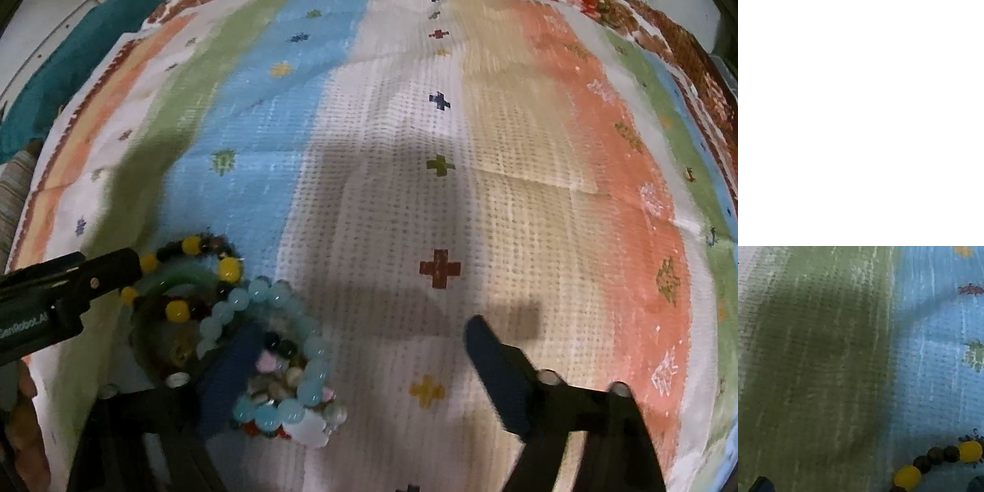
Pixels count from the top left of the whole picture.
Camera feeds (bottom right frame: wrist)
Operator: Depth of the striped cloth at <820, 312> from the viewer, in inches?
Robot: 6.9 inches
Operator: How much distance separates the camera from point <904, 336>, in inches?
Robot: 6.7 inches
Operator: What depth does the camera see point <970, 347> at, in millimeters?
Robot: 170 millimeters
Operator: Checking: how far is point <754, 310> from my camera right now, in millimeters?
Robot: 172 millimeters
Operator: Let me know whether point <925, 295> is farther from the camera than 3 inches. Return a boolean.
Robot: true
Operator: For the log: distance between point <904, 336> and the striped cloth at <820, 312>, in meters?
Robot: 0.054 meters
